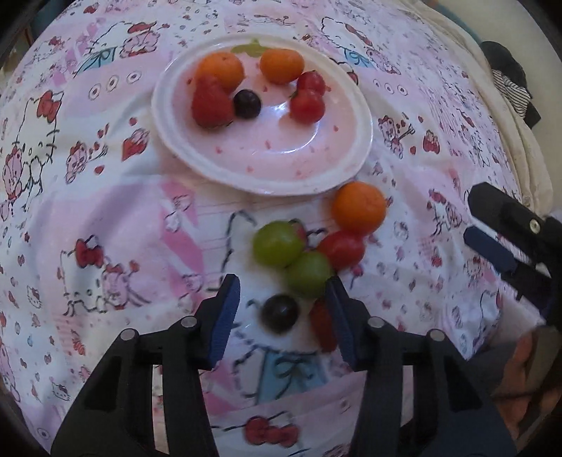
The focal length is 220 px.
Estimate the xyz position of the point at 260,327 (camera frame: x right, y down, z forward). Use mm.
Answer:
(-14, 64, 125)

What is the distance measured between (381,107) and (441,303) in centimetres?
22.7

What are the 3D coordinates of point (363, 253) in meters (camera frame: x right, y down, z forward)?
(0.061, 0.021, 0.154)

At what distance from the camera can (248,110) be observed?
16.2 centimetres

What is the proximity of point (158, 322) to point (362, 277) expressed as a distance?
154 millimetres

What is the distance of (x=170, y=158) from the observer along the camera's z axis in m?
0.136

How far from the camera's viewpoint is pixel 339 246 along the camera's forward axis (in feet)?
0.487

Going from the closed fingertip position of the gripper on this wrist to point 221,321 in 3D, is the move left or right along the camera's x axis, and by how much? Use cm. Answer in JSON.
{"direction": "left", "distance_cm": 2.6}

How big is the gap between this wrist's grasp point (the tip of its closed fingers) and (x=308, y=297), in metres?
0.021

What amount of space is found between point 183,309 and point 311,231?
0.358 ft

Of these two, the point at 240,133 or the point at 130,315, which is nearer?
the point at 130,315

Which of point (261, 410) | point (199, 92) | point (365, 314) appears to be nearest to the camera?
point (365, 314)

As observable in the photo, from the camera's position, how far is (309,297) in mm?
132

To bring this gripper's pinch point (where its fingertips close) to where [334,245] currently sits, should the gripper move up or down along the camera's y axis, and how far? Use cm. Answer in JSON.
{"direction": "up", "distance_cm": 2.1}

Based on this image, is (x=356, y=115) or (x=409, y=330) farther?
(x=356, y=115)

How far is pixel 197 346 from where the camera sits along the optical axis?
6.6 centimetres

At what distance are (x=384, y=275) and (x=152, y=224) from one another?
0.600 feet

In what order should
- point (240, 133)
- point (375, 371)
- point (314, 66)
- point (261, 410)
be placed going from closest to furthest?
point (375, 371) → point (261, 410) → point (240, 133) → point (314, 66)

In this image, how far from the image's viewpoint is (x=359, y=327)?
74 mm

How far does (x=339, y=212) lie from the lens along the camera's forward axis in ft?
0.509

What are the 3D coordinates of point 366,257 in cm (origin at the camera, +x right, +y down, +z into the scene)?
(6.9, 2.6, 16.8)

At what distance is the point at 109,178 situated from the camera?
118 millimetres

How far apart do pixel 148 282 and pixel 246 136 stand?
5.34 inches

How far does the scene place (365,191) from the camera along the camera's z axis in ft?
0.496

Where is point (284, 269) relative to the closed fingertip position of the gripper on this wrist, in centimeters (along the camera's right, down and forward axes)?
(0.2, -0.4, 1.8)

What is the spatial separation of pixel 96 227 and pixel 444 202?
324 mm

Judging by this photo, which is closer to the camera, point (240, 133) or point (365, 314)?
point (365, 314)
